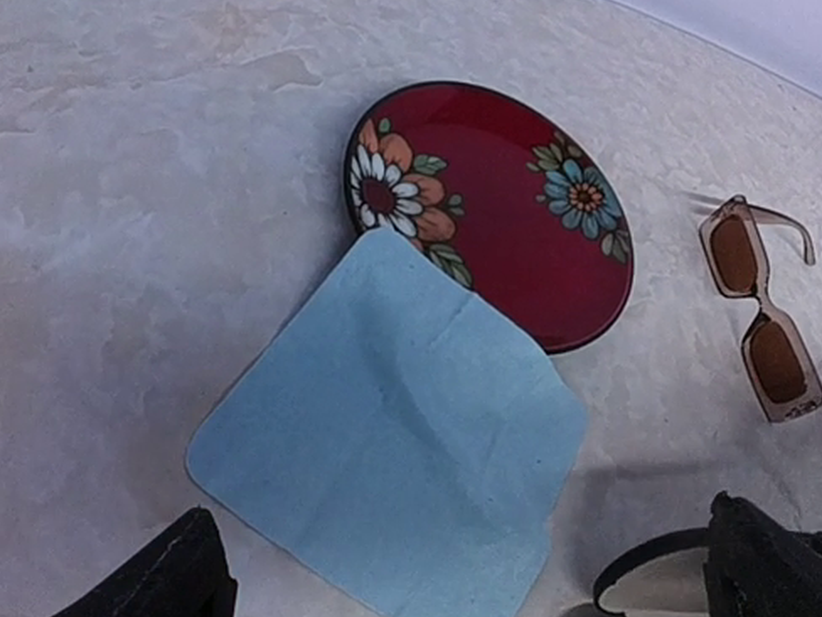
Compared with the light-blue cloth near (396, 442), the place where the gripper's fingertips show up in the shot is lower.
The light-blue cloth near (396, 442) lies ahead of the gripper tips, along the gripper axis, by 10.5 cm.
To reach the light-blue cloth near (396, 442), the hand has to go left.
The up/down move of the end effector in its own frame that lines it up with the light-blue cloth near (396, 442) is 7.8 cm down.
